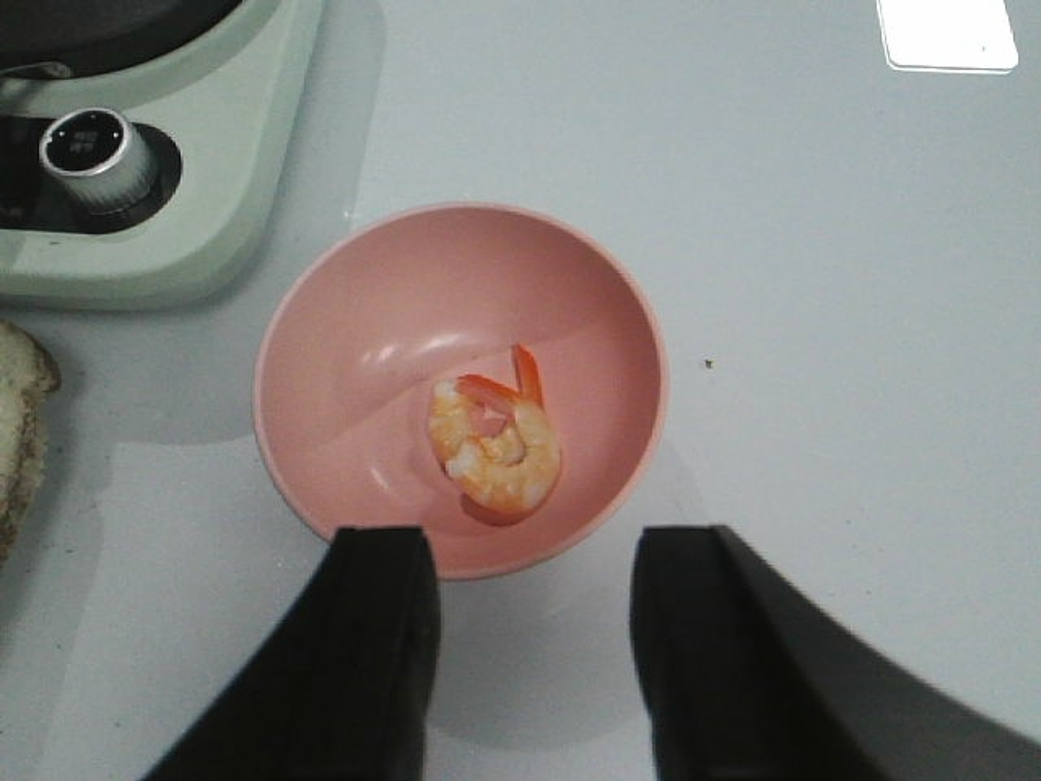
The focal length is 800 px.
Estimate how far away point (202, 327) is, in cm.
34.1
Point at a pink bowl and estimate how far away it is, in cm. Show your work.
Location: (326, 350)
Endpoints: (273, 322), (651, 452)
Size in the image = sqrt((651 - 273)**2 + (452 - 322)**2) = 400 px
Real size ~ 13.4 cm
Distance = focal length * real size / size in the image = 800 * 13.4 / 400 = 26.8 cm
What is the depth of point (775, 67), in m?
0.398
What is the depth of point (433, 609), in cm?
10.6
